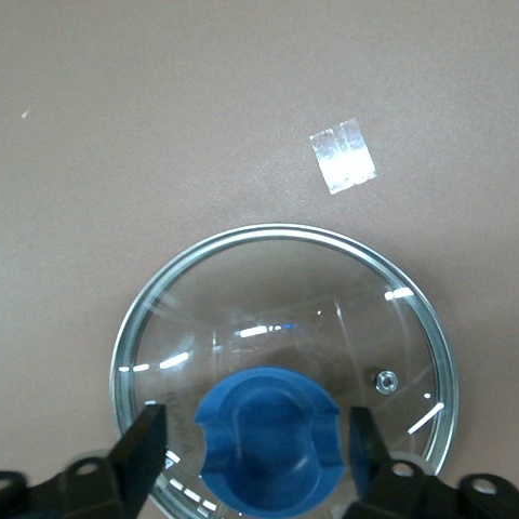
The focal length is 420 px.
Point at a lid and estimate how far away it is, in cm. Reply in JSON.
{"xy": [298, 297], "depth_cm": 21.0}
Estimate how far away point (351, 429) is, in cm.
14.5
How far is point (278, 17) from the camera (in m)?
0.200
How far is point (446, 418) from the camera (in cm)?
20.7
